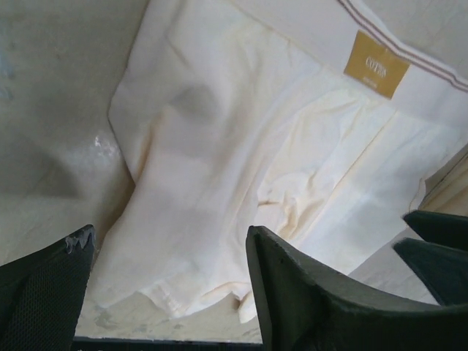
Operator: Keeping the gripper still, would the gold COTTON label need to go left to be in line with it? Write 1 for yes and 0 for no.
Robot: 1
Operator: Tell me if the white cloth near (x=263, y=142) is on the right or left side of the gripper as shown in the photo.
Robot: right
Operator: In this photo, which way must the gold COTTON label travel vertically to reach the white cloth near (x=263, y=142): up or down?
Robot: down
